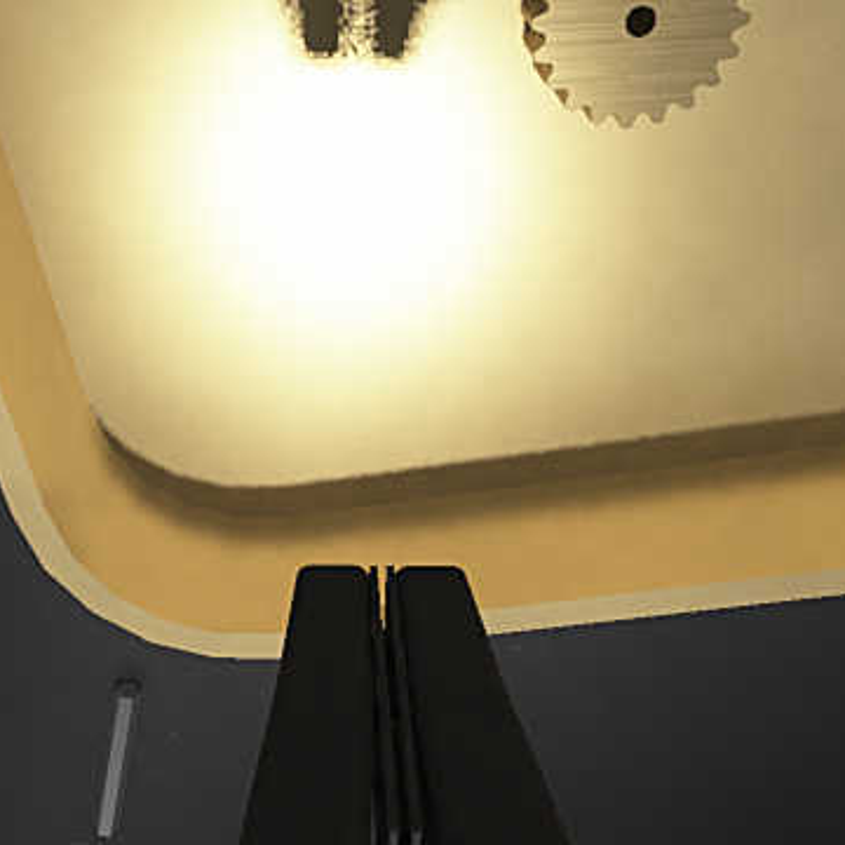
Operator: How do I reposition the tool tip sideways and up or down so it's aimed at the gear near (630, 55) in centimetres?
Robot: Right: 5 cm, up: 5 cm.
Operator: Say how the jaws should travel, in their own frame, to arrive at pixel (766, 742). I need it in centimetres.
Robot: Right: 14 cm, down: 16 cm, forward: 14 cm.
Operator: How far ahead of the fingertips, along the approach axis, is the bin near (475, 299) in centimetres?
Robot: About 13 cm.
